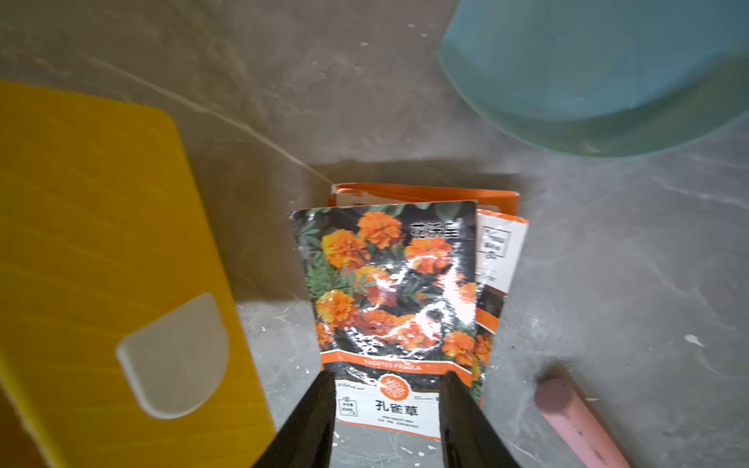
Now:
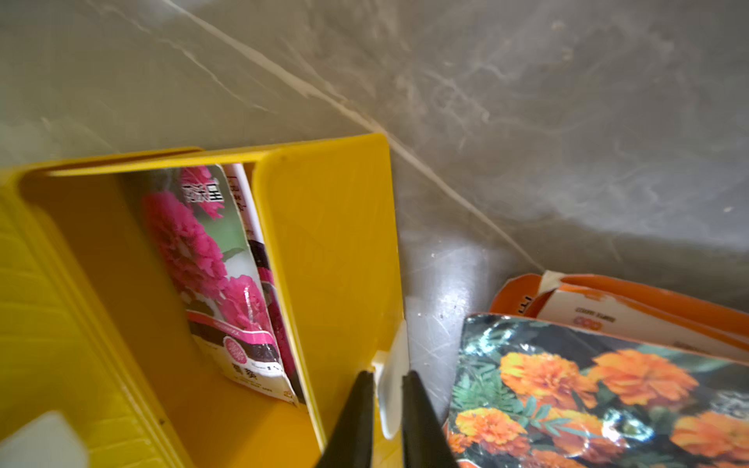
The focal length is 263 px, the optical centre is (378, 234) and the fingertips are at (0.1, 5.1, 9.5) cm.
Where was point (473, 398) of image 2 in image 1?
[319, 284]
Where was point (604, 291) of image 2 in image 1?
[359, 189]
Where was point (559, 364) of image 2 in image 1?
[345, 234]
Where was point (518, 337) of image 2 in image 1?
[322, 224]
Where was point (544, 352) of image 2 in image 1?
[336, 229]
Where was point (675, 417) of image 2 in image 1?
[403, 249]
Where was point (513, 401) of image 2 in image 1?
[339, 276]
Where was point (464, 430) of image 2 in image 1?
[325, 318]
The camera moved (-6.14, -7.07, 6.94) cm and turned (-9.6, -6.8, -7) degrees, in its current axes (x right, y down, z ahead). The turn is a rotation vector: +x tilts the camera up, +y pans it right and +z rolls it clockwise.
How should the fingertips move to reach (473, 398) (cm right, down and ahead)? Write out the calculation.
Same point in image 1: (319, 284)
Lens distortion: small
Without the rotation = (319, 284) rotated by (9.6, 6.8, 7) degrees = (349, 233)
Shift in y = 233 − 398 = -165 px
Pixels from centre = 233 − 234 = -1 px
Depth = (focal length × move down − pixels from centre × move ahead) ÷ shift = (263 × (-7.07) − (-1) × 6.94) ÷ (-165) = (-1859.41 − (-6.94)) ÷ (-165) = -1852.47 ÷ (-165) = 11.2 cm
Right of the camera ≈ 4.0 cm
Down from the camera ≈ 6.5 cm
Offset = (right, down, depth) − fingertips = (4.0, 6.5, 11.2) − (0.1, 5.1, 9.5) = (3.9, 1.4, 1.7) cm
Between the fingers? no
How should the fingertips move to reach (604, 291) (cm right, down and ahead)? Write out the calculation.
Same point in image 1: (359, 189)
Lens distortion: small
Without the rotation = (359, 189) rotated by (9.6, 6.8, 7) degrees = (399, 142)
Shift in x = 399 − 604 = -205 px
Pixels from centre = 399 − 378 = 21 px
Depth = (focal length × move right − pixels from centre × move ahead) ÷ shift = (263 × (-6.14) − 21 × 6.94) ÷ (-205) = (-1614.82 − 145.74) ÷ (-205) = -1760.56 ÷ (-205) = 8.6 cm
Right of the camera ≈ 7.4 cm
Down from the camera ≈ 1.7 cm
Offset = (right, down, depth) − fingertips = (7.4, 1.7, 8.6) − (0.1, 5.1, 9.5) = (7.3, -3.4, -0.9) cm
Between the fingers? no
